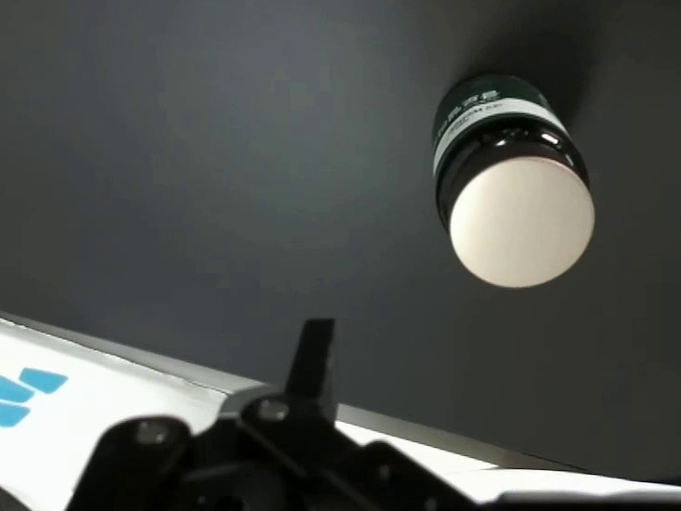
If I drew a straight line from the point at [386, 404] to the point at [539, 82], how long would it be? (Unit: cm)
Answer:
23.0 centimeters
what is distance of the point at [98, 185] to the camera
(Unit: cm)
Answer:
39.7 centimeters
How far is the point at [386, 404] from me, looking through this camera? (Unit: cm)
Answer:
45.3 centimeters
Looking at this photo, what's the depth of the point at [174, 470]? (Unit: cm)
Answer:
10.1 centimeters
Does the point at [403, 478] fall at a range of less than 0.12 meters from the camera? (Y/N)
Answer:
Y
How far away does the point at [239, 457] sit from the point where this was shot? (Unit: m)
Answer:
0.112 meters
